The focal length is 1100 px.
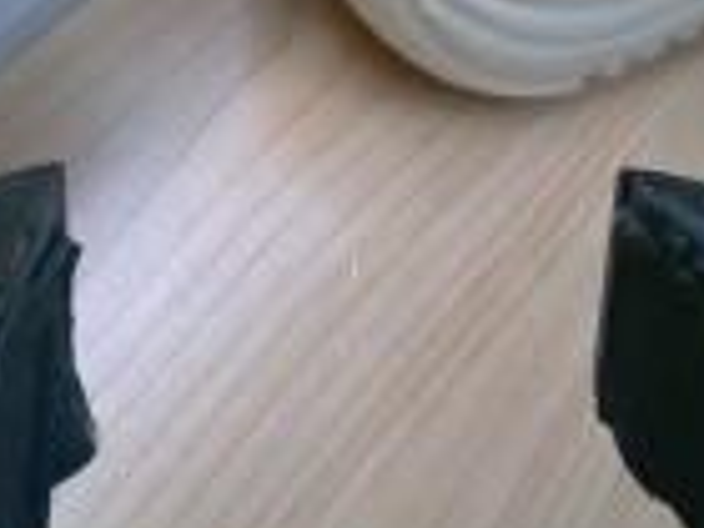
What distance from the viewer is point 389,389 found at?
22.6 cm

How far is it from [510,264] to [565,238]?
18 millimetres

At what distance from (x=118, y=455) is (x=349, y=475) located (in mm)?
45

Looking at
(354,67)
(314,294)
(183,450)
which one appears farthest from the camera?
(354,67)

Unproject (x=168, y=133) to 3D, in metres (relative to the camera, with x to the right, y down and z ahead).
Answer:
(-0.041, -0.029, 0.238)

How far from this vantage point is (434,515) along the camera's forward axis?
0.22 metres

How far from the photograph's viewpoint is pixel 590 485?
23.1 centimetres

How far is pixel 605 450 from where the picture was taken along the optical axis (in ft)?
0.78

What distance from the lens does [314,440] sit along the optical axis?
0.703ft

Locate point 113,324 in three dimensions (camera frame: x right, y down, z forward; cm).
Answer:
(-4.7, 1.2, 21.1)

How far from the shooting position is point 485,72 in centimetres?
25.6

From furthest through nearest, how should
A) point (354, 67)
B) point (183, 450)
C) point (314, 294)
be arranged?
point (354, 67) > point (314, 294) > point (183, 450)

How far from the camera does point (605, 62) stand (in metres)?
0.28

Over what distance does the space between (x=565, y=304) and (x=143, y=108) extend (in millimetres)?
104

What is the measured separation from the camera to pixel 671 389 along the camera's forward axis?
0.318 ft

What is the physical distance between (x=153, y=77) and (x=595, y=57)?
107 millimetres

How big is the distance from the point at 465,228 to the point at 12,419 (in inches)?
7.05

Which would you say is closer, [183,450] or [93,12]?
[183,450]

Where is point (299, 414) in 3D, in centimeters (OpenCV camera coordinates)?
(-1.1, 2.9, 21.5)

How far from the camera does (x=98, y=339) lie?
0.21 metres

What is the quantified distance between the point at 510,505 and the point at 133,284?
87 mm

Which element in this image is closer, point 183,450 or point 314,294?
point 183,450
